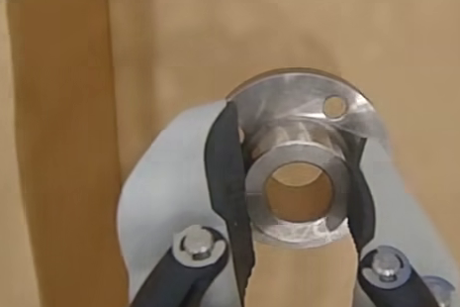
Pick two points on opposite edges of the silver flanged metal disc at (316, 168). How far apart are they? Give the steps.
True size: about 5.2 cm
Endpoints: (300, 69), (329, 241)
Size in the image = sqrt((329 - 300)^2 + (241 - 69)^2) = 174 px
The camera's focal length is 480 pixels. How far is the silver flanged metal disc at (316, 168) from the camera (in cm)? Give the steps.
Depth = focal length * true size / size in the image = 480 * 5.2 / 174 = 14.3 cm
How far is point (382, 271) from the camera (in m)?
0.088
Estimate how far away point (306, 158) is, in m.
0.132
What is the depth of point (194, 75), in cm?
20.0
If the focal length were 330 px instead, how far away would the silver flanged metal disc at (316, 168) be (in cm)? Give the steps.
Depth = focal length * true size / size in the image = 330 * 5.2 / 174 = 9.9 cm
